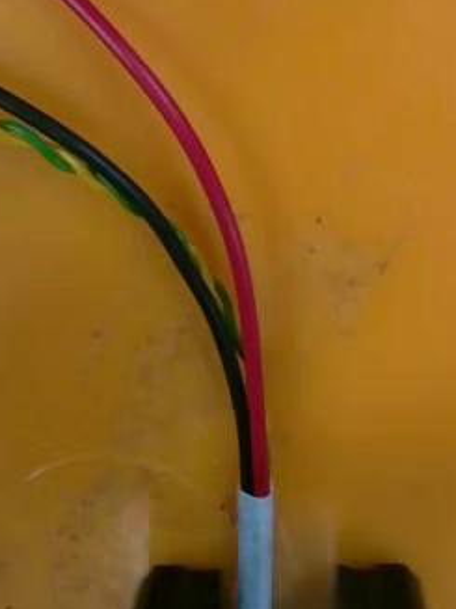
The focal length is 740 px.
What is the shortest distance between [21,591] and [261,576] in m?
0.034

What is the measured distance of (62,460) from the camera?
0.098 m

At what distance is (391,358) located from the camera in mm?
89

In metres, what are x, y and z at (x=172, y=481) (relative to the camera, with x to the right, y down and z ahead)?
(-0.007, 0.022, 0.098)

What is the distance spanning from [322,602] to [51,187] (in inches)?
2.63

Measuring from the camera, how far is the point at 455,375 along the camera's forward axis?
0.292 feet

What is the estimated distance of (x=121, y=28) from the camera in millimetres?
75

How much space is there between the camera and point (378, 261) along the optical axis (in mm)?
84

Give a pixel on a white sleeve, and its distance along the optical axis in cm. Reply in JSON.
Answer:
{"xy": [254, 548], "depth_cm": 9.7}

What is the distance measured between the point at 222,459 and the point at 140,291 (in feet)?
0.081

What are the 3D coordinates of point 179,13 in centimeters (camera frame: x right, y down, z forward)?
(-0.5, -3.0, 7.4)

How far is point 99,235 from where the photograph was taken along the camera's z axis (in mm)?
85

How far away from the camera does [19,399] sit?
9.4cm

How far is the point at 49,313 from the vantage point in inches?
3.51

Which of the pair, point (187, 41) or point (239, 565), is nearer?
point (187, 41)
